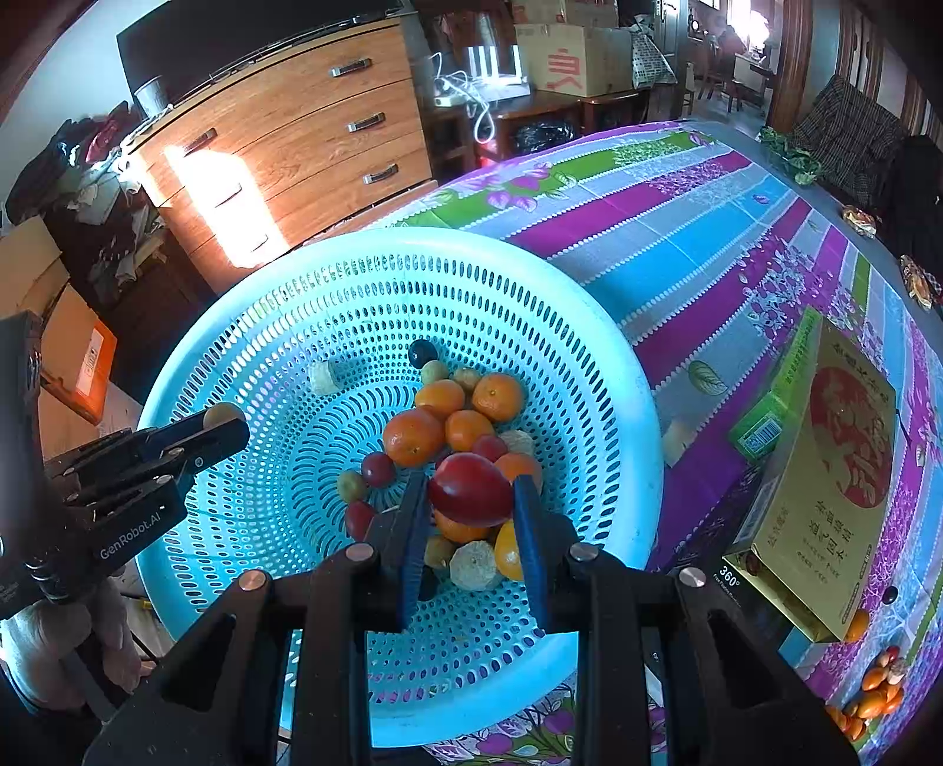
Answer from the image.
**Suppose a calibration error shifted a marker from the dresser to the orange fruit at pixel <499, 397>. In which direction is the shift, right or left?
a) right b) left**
a

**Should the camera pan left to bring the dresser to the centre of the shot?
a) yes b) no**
a

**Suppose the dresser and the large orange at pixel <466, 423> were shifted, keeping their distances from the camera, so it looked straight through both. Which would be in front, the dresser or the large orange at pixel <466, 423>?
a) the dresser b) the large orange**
b

